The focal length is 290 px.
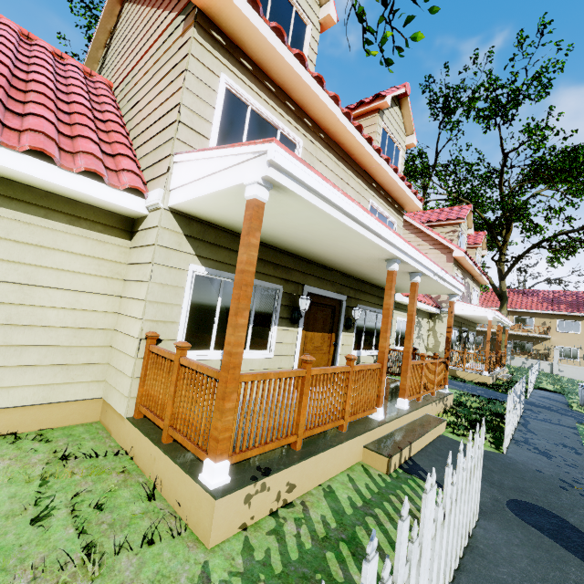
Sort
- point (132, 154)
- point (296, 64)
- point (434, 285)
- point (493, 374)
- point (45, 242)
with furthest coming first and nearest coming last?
point (493, 374) > point (434, 285) > point (296, 64) > point (132, 154) > point (45, 242)

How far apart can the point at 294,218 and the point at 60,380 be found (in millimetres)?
3785

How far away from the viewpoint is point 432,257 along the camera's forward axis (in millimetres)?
16047

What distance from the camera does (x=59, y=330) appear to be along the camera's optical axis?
3.88 metres

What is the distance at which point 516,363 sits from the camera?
27734 mm

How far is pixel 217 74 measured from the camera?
4430 millimetres

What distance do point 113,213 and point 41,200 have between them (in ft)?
2.66

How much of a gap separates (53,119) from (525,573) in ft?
23.9

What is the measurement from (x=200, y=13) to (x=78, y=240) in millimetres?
3670

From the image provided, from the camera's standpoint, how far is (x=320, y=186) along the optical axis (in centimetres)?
316

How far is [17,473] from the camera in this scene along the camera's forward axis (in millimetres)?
2920

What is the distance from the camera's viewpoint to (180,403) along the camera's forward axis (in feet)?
10.4

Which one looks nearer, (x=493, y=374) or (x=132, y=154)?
(x=132, y=154)

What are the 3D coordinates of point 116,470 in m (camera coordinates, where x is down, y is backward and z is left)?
(1.95, -3.20, 1.92)

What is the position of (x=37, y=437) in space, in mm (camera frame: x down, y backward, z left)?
(1800, -3611, 3143)

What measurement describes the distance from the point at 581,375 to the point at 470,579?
3236 centimetres

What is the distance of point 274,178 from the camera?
2.73m

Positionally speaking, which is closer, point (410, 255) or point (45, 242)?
point (45, 242)

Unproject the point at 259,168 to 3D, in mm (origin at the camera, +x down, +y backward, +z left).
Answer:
(-1164, -2748, 305)

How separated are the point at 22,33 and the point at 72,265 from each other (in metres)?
5.24

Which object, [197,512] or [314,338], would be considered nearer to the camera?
[197,512]

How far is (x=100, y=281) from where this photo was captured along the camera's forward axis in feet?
13.8

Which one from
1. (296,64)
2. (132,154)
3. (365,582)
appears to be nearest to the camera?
(365,582)
